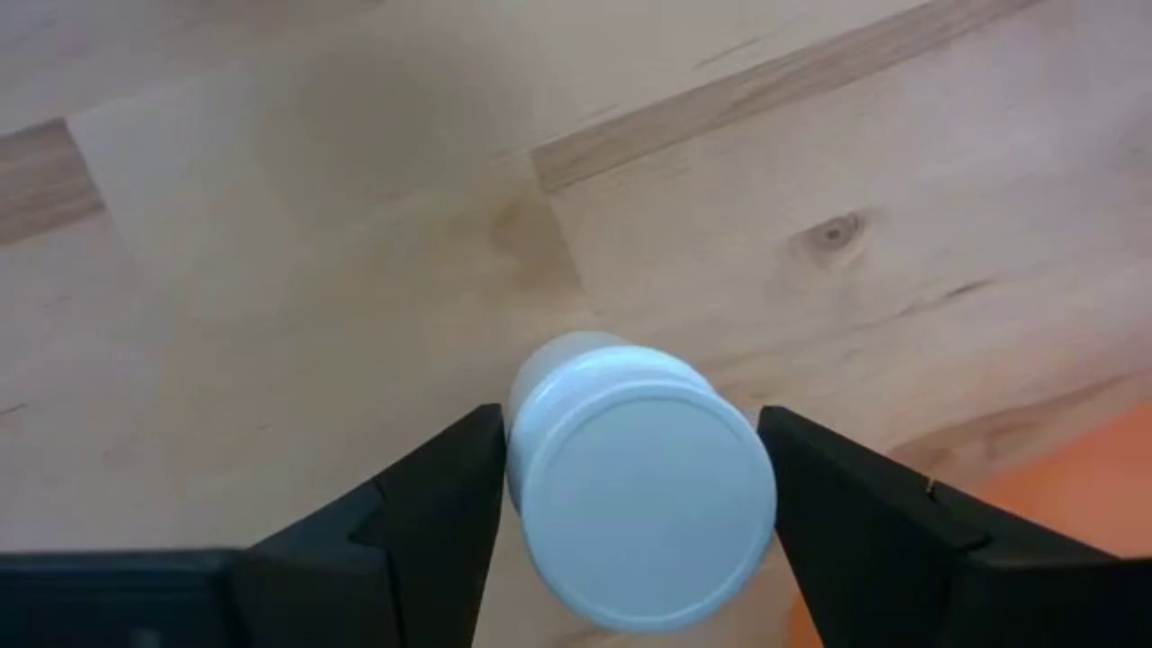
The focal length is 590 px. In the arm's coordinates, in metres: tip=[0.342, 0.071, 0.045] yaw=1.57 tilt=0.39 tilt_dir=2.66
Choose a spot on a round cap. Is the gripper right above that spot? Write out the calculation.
Round cap: pixel (539, 432)
Where the gripper would land: (635, 431)
Error right in the image: about -0.021 m
Error up in the image: about 0.005 m
Image right, in the arm's axes = (cos(yaw), sin(yaw)) = (cos(1.57), sin(1.57)) = (0.001, 1.000)
Image up, in the arm's axes = (-sin(yaw), cos(yaw)) = (-1.000, 0.001)
Move = error right * image right + error up * image up = -0.021 * (0.001, 1.000) + 0.005 * (-1.000, 0.001) = (-0.005, -0.021) m
Goal = tip + move = (0.342, 0.071) + (-0.005, -0.021) = (0.337, 0.050) m
Distance to move = sqrt((-0.005)^2 + (-0.021)^2) = 0.022 m
Lined up (within 0.02 m)? 0.022 >= 0.02, so no
